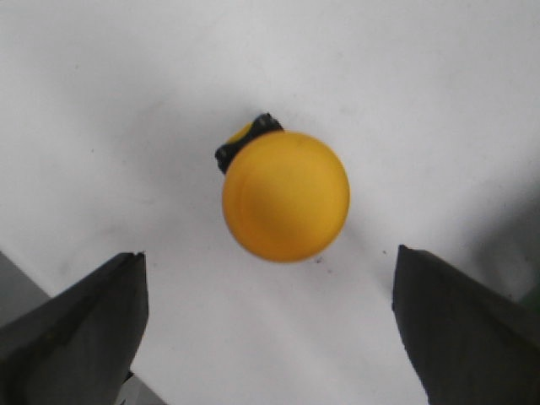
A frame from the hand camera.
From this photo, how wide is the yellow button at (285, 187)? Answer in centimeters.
4

